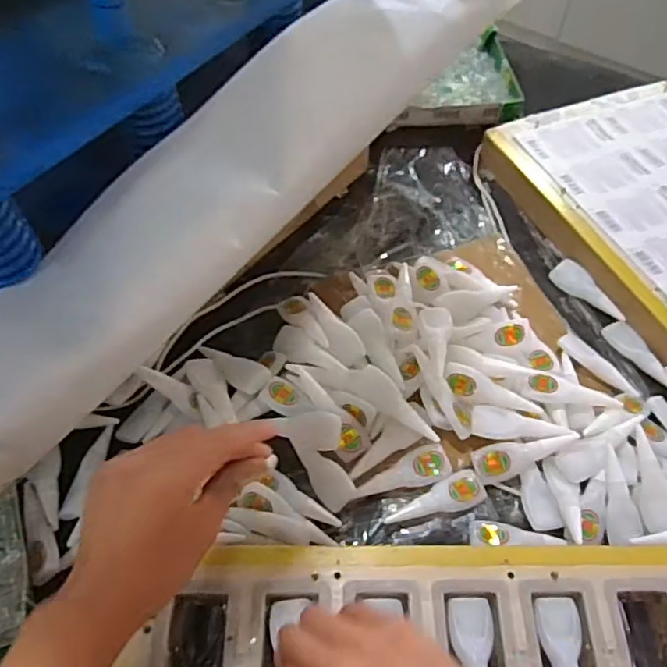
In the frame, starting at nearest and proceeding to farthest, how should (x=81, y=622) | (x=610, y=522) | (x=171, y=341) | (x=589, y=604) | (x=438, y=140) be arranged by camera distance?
(x=81, y=622) → (x=589, y=604) → (x=610, y=522) → (x=171, y=341) → (x=438, y=140)

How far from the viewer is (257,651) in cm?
37.3

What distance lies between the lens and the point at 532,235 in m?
0.675

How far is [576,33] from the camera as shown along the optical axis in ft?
7.817

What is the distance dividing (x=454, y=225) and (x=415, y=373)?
21.8 cm

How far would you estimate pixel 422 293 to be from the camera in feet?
1.905

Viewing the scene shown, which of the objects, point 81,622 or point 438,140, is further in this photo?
point 438,140

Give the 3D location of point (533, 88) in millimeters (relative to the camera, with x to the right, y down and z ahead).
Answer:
(255, -297, 823)

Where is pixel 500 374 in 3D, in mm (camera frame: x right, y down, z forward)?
(142, 39, 510)

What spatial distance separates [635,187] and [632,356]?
20.5cm

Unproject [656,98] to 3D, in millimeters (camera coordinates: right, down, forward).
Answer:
(391, -272, 777)

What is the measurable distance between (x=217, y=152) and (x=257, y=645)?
331mm

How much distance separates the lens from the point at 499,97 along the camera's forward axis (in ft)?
2.689

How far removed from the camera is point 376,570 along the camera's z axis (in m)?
0.408

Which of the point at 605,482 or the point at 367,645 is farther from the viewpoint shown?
the point at 605,482

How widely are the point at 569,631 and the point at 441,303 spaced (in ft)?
0.997

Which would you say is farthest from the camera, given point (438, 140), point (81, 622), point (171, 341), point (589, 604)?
point (438, 140)

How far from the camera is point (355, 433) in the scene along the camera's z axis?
19.52 inches

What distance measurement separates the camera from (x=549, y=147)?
27.82 inches

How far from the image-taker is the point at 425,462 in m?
0.478

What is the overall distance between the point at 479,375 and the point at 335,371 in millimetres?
121

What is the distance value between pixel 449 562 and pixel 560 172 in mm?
455

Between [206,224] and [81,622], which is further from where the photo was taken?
[206,224]
